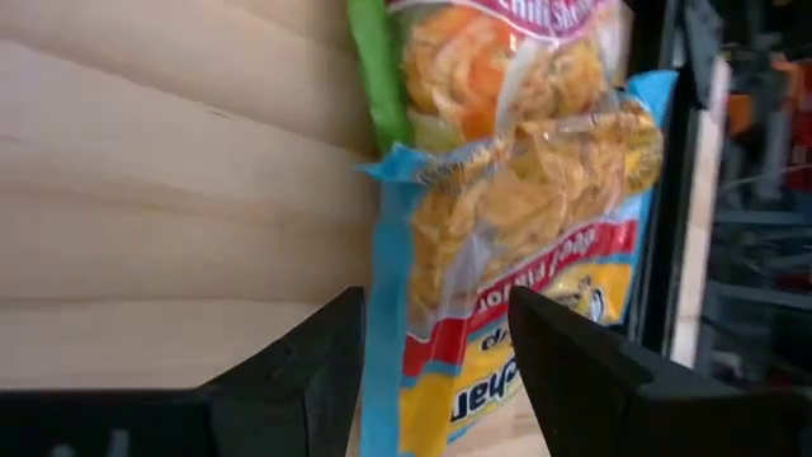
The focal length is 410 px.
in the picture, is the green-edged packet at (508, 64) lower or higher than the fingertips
The green-edged packet at (508, 64) is higher in the picture.

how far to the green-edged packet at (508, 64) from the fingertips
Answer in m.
The gap between the jaw tips and the green-edged packet at (508, 64) is about 0.084 meters.

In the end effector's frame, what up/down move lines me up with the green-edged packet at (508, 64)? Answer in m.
The gripper's vertical error to the green-edged packet at (508, 64), expressed in its own frame, is 0.060 meters up.

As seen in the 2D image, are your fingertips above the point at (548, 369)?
Yes.

